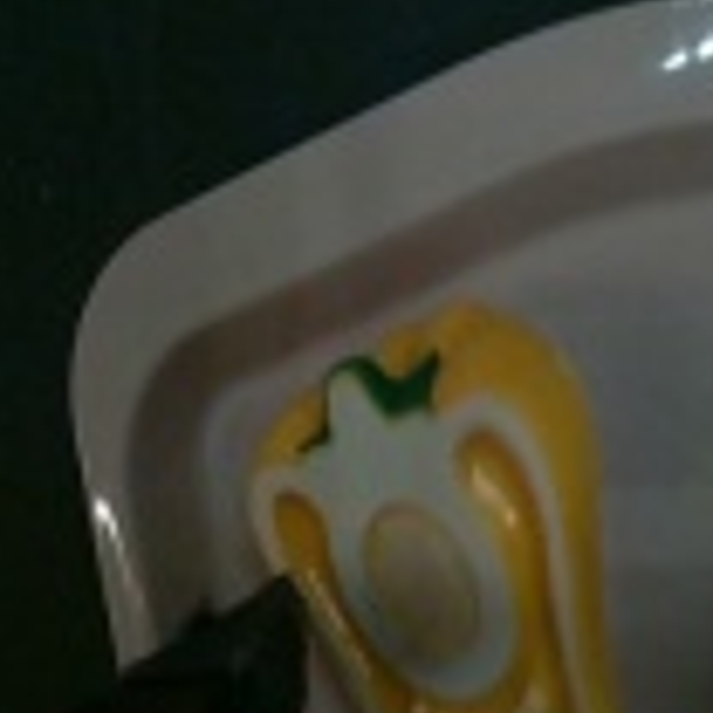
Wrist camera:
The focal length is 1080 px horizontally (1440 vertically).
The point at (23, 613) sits 6.6 in from the camera.
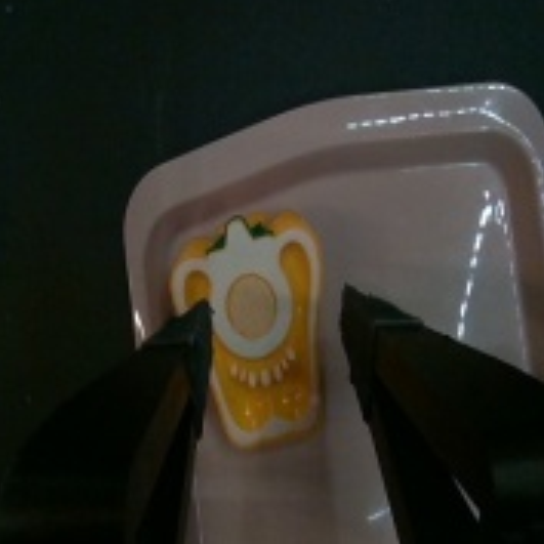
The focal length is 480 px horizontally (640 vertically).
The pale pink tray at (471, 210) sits 6.9 in from the camera.
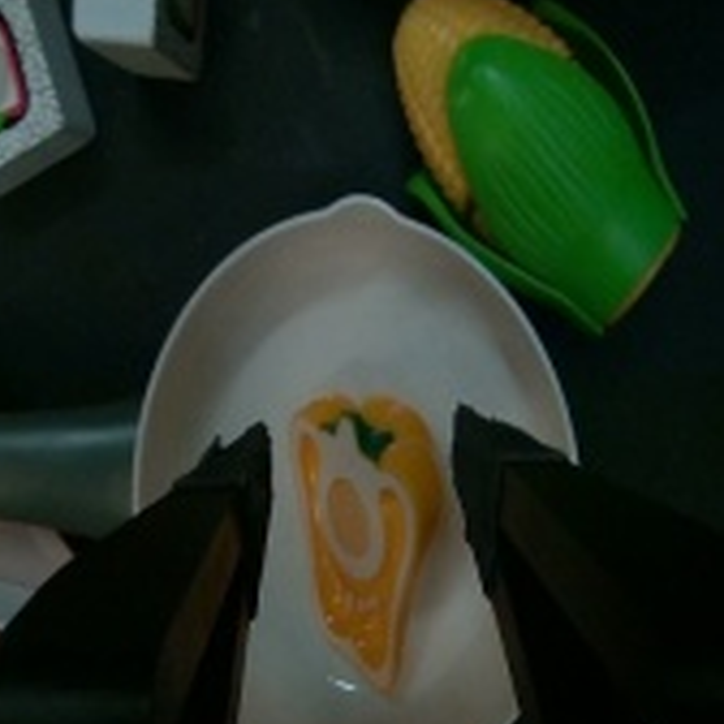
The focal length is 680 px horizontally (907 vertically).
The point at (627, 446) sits 8.3 in from the camera.
